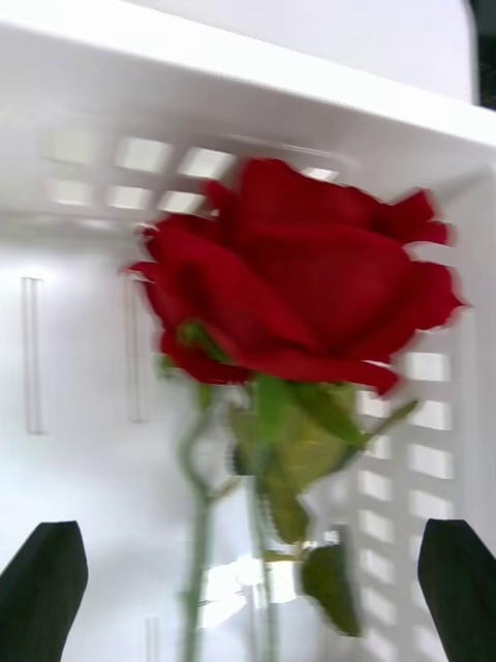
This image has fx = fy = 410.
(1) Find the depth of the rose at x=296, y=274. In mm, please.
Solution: 147 millimeters.
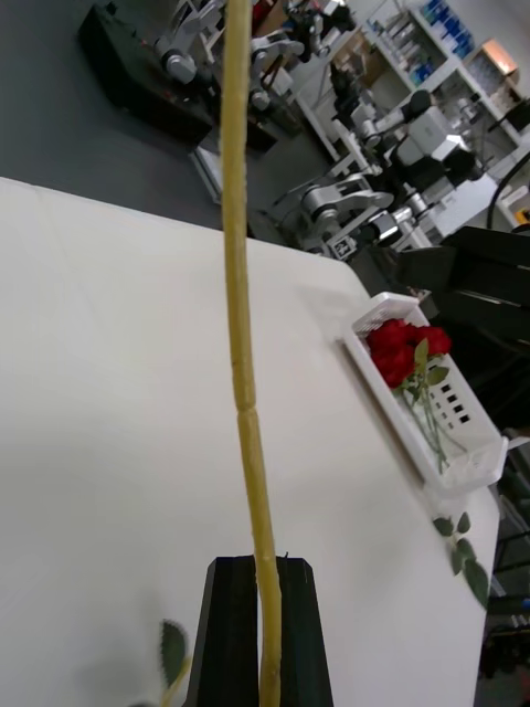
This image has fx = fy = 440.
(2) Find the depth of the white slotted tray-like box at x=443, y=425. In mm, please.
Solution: 950 millimeters.
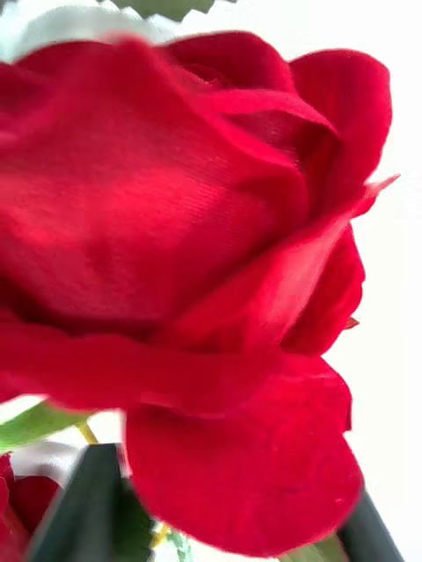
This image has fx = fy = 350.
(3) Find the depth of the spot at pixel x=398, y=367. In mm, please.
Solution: 104 millimeters.
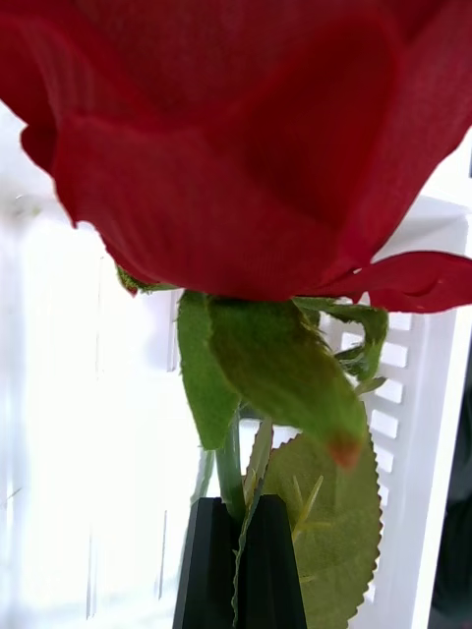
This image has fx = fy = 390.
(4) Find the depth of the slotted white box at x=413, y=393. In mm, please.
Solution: 255 millimeters.
